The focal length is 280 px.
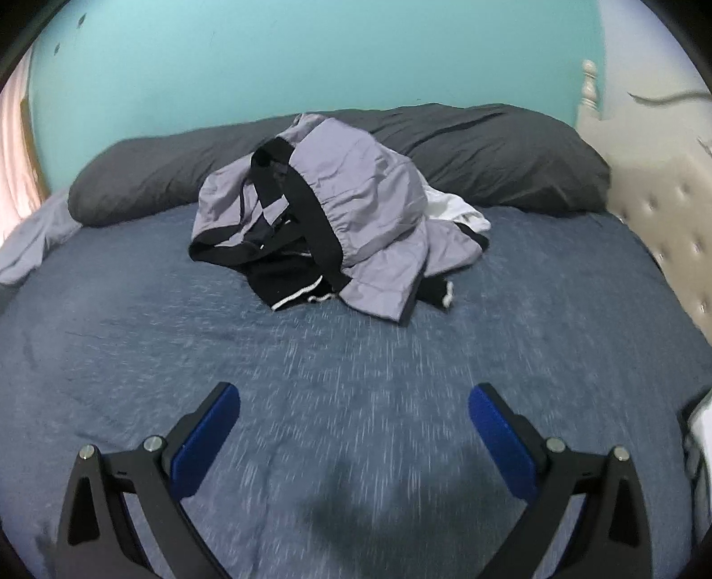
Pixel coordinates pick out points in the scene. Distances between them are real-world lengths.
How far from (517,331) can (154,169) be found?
901mm

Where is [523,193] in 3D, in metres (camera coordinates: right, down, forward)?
(0.398, -0.236, 0.547)

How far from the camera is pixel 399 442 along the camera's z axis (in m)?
0.214

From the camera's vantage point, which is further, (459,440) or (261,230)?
(261,230)

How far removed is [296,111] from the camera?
739mm

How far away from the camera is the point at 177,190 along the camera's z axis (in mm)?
583

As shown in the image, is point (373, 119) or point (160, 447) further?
point (373, 119)

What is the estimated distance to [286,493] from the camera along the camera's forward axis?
0.177 metres

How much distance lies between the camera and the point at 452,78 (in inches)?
25.06

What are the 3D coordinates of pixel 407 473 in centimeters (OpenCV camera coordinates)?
(4.3, 15.1, 19.0)

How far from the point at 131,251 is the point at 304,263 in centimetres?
45.2

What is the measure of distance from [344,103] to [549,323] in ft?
2.630

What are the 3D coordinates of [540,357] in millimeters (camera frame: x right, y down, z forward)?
(221, 77, 271)

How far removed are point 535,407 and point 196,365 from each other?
373mm

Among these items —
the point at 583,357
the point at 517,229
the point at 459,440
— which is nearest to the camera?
the point at 459,440

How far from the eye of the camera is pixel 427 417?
9.11 inches

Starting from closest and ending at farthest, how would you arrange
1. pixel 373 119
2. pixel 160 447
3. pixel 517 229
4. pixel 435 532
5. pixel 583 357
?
pixel 160 447
pixel 435 532
pixel 583 357
pixel 517 229
pixel 373 119

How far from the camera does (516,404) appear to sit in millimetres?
230

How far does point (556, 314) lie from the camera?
323 mm

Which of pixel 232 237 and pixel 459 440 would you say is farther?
pixel 232 237

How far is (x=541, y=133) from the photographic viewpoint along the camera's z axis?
512 mm

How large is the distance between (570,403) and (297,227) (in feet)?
1.378

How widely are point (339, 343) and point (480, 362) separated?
157mm
